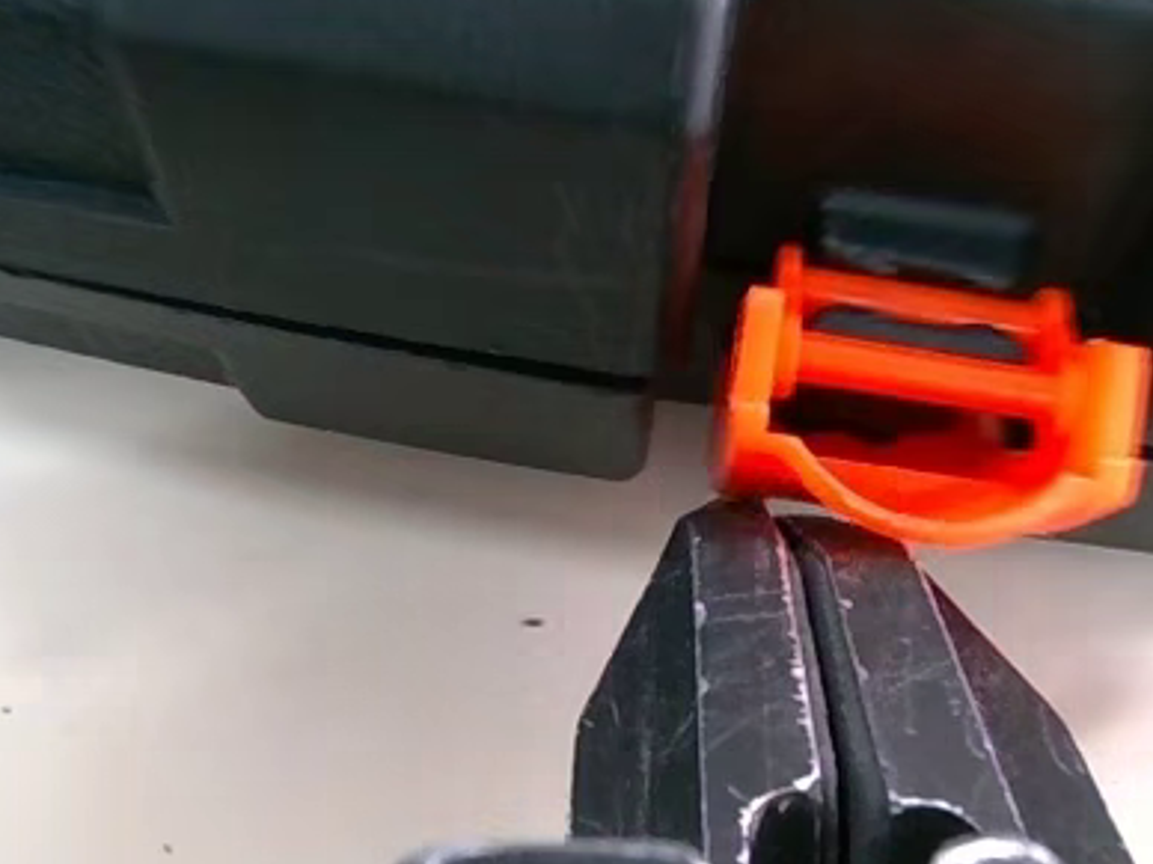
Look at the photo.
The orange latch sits 3 inches from the camera.
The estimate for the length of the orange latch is 1 inch.
